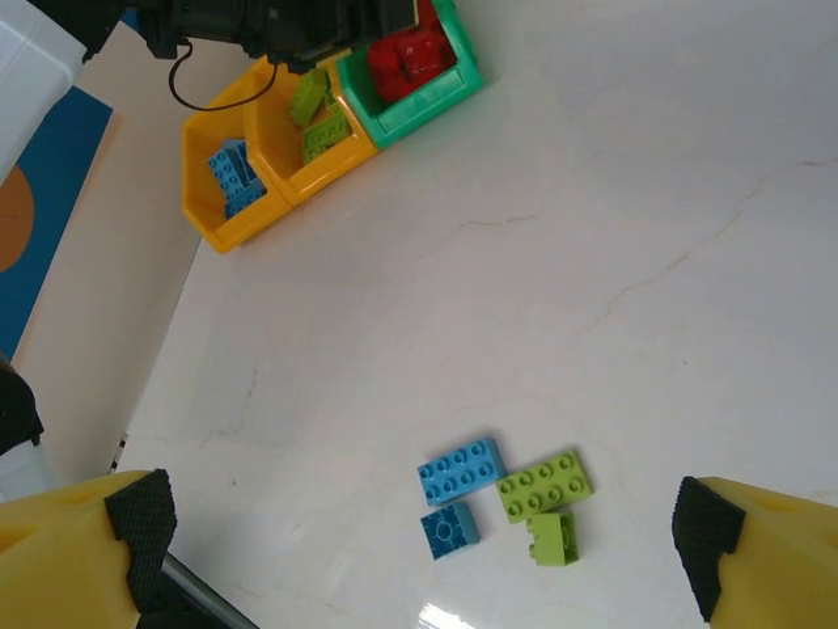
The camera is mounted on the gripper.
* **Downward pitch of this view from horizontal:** 54 degrees
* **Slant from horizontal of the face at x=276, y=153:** 88 degrees
